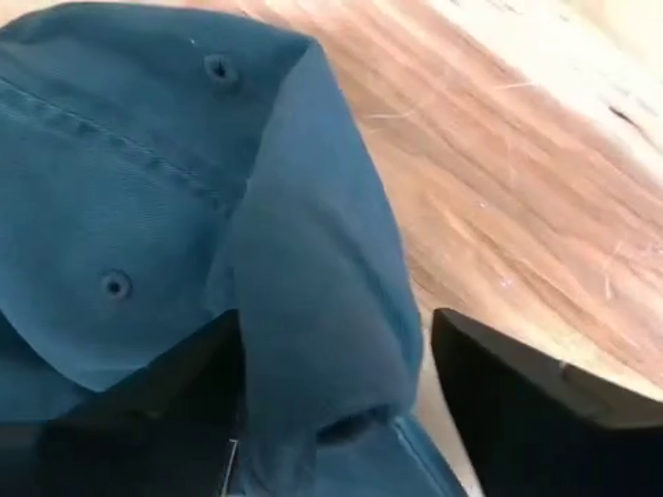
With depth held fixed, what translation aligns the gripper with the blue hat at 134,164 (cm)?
Left by 5.3 cm, up by 3.7 cm.
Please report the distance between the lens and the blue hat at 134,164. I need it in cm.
~11.2 cm.
